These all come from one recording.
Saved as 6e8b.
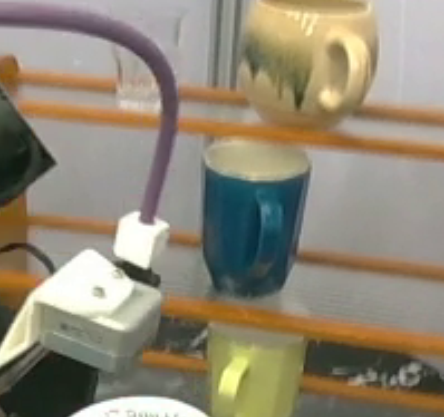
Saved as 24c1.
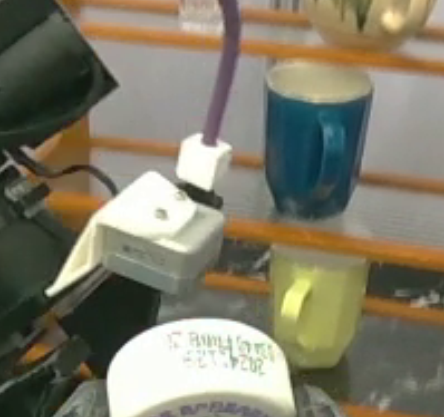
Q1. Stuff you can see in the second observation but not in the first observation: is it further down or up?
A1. down

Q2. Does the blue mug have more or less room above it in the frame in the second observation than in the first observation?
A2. less

